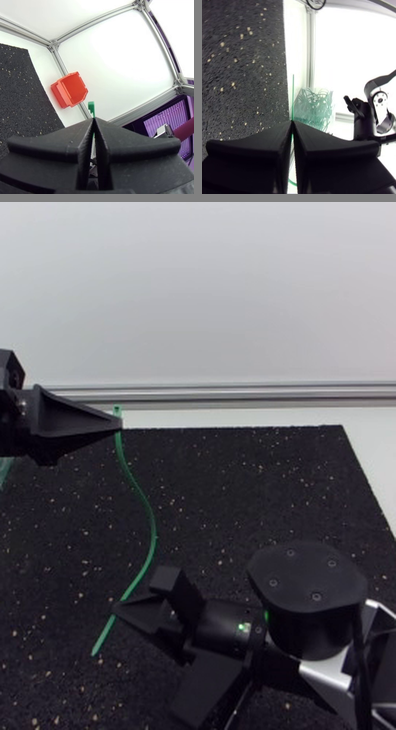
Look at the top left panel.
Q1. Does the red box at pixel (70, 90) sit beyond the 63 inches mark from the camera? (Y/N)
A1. N

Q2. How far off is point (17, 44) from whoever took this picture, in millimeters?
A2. approx. 411 millimeters

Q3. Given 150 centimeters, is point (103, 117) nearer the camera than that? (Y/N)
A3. Y

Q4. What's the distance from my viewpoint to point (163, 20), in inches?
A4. approx. 24.2 inches

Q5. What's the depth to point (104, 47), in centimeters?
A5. approx. 80.7 centimeters

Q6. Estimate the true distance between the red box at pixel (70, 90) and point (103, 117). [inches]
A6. approx. 12.8 inches

